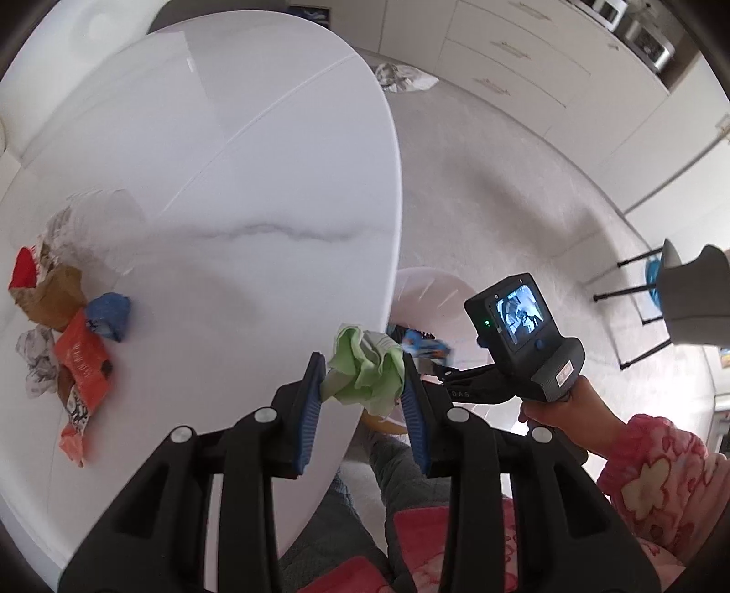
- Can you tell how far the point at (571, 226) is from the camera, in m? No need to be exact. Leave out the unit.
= 1.11
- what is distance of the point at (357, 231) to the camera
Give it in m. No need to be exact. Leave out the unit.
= 0.21
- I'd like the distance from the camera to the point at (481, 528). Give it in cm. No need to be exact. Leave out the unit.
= 4
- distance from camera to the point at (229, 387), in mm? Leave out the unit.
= 173
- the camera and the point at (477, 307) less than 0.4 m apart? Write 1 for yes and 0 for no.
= 1
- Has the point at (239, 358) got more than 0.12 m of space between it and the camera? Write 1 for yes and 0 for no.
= 1
